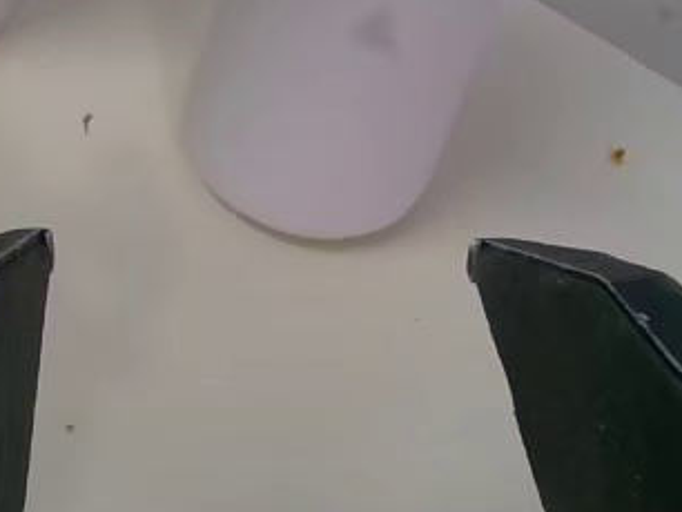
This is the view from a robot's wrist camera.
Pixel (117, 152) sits 27.4 centimetres from the camera.
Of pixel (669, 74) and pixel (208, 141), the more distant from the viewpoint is pixel (669, 74).
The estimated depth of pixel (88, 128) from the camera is 27.6 centimetres.
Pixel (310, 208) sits 24.7 centimetres from the camera.
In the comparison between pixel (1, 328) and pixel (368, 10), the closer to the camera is pixel (1, 328).
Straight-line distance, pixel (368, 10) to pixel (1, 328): 14.7 centimetres.
